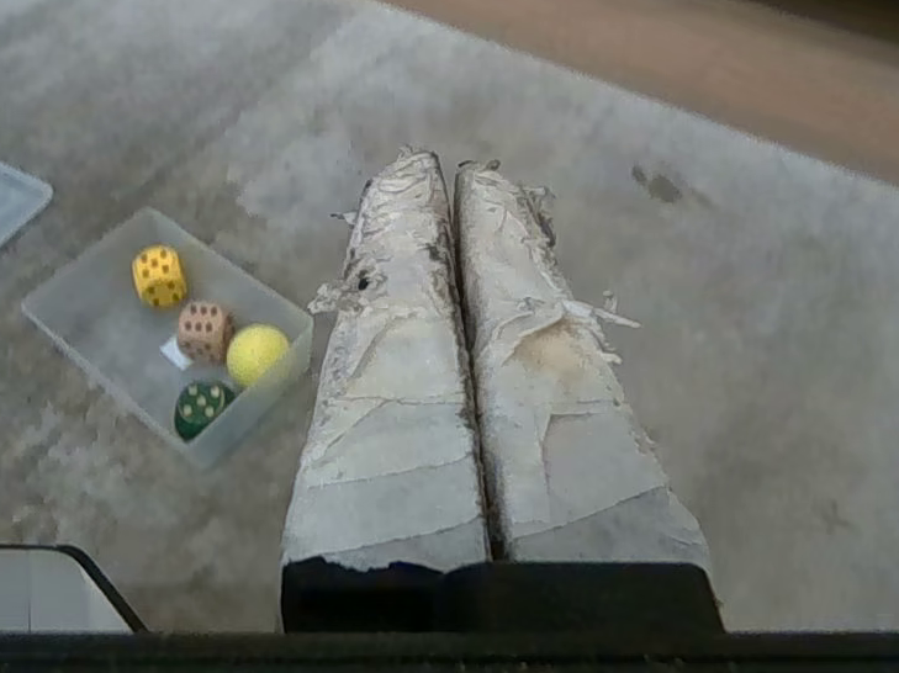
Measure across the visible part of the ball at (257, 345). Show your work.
Actual size ~ 6.6 cm
Endpoints: (229, 374), (275, 328)
Size in pixels = sqrt((275 - 229)**2 + (374 - 328)**2) = 65 px
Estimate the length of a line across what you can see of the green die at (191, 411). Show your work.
Actual size ~ 6.0 cm
Endpoints: (175, 428), (221, 383)
Size in pixels = sqrt((221 - 175)**2 + (428 - 383)**2) = 64 px
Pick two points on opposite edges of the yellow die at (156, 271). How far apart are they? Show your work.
Actual size ~ 7.1 cm
Endpoints: (149, 247), (167, 307)
Size in pixels = sqrt((167 - 149)**2 + (307 - 247)**2) = 63 px
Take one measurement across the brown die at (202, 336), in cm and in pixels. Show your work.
Actual size ~ 6.4 cm
Endpoints: (196, 360), (212, 302)
Size in pixels = sqrt((212 - 196)**2 + (360 - 302)**2) = 60 px
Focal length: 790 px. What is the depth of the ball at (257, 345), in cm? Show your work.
Depth = focal length * actual size / size in pixels = 790 * 6.6 / 65 = 80.2 cm
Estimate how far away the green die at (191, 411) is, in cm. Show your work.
Depth = focal length * actual size / size in pixels = 790 * 6.0 / 64 = 74.1 cm
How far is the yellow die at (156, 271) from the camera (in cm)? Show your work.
Depth = focal length * actual size / size in pixels = 790 * 7.1 / 63 = 89.0 cm
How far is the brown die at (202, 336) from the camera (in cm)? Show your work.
Depth = focal length * actual size / size in pixels = 790 * 6.4 / 60 = 84.3 cm
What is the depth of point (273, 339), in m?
0.812
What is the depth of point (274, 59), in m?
1.225
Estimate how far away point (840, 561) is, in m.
0.698
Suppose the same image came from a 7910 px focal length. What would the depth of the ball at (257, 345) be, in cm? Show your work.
Depth = focal length * actual size / size in pixels = 7910 * 6.6 / 65 = 803.2 cm
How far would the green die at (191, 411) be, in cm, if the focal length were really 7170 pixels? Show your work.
Depth = focal length * actual size / size in pixels = 7170 * 6.0 / 64 = 672.2 cm
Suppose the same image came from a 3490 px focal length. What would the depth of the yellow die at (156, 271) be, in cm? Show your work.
Depth = focal length * actual size / size in pixels = 3490 * 7.1 / 63 = 393.3 cm
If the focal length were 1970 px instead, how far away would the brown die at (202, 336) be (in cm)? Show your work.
Depth = focal length * actual size / size in pixels = 1970 * 6.4 / 60 = 210.1 cm
